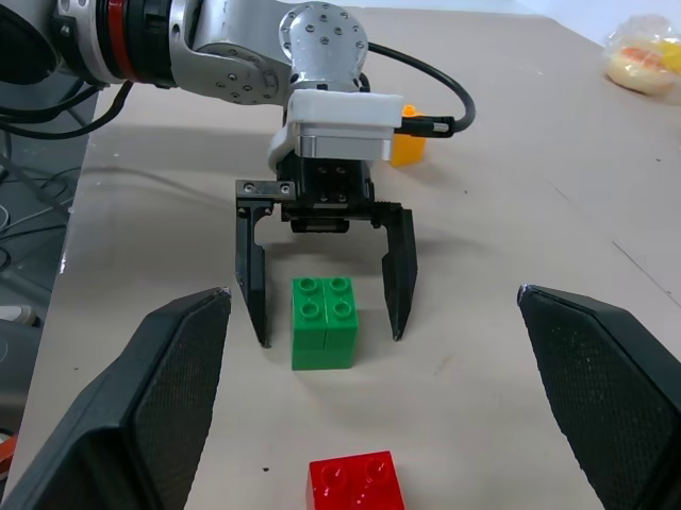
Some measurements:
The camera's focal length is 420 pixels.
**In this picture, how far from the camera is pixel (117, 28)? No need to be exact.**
Around 223 mm.

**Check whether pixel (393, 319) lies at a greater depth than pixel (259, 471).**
Yes.

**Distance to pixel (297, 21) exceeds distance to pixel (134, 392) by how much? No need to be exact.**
Around 164 mm.

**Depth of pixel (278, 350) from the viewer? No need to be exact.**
Around 226 mm.

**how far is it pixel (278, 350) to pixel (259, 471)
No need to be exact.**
Around 62 mm.

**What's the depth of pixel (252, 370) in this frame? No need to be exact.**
Around 216 mm.

